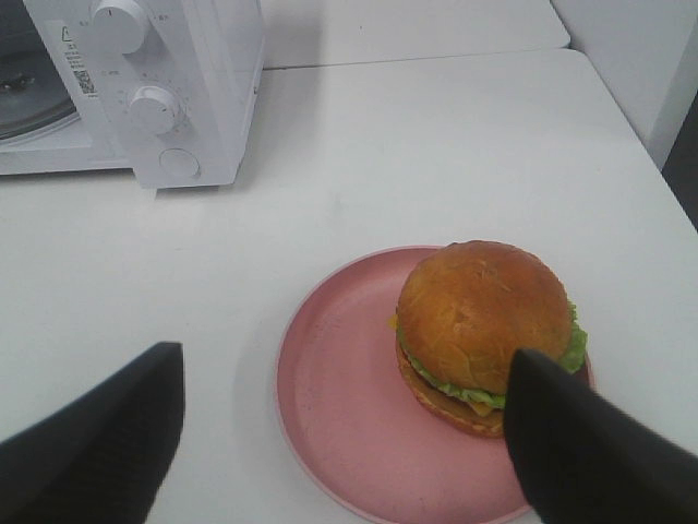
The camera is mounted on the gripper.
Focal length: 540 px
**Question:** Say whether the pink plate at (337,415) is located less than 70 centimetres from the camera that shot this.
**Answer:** Yes

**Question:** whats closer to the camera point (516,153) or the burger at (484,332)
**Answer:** burger at (484,332)

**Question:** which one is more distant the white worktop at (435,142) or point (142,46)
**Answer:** white worktop at (435,142)

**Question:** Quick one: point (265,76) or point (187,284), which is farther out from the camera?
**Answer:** point (265,76)

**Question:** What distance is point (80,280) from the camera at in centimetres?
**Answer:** 48.0

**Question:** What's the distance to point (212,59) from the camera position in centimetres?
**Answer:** 47.6

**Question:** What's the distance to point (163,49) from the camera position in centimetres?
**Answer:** 43.2

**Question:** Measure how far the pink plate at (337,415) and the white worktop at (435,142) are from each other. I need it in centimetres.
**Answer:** 32.2

